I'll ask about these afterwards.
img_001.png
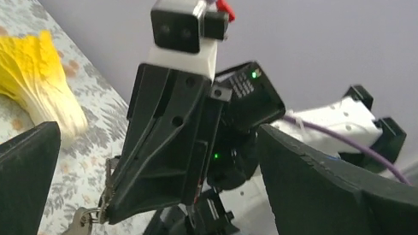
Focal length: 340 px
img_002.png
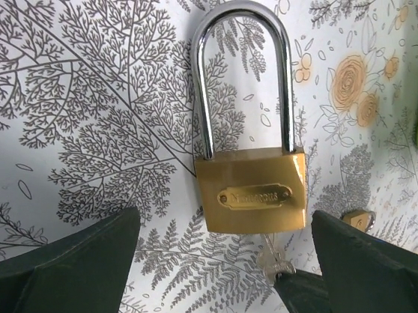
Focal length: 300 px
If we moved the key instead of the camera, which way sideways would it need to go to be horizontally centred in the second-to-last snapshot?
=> right
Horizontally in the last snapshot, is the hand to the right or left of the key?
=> left
